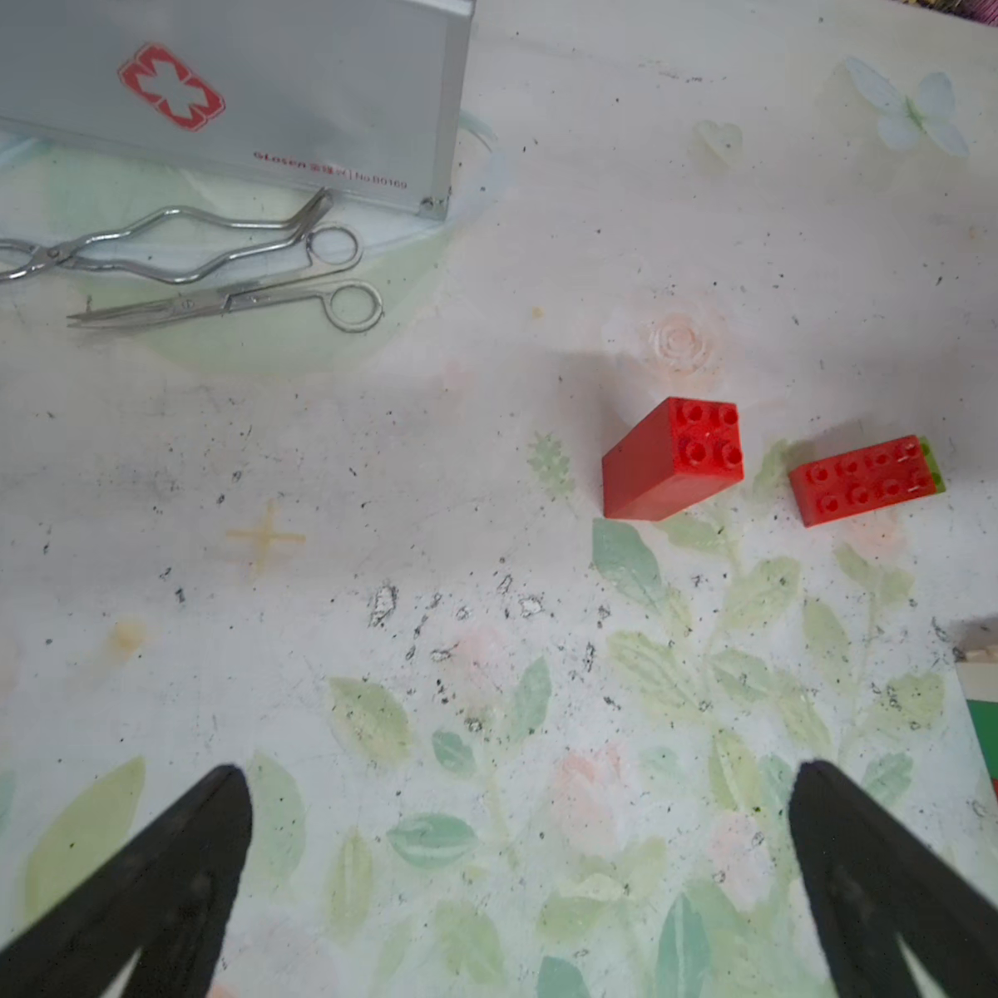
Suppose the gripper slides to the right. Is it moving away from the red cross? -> yes
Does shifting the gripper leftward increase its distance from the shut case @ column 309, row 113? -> no
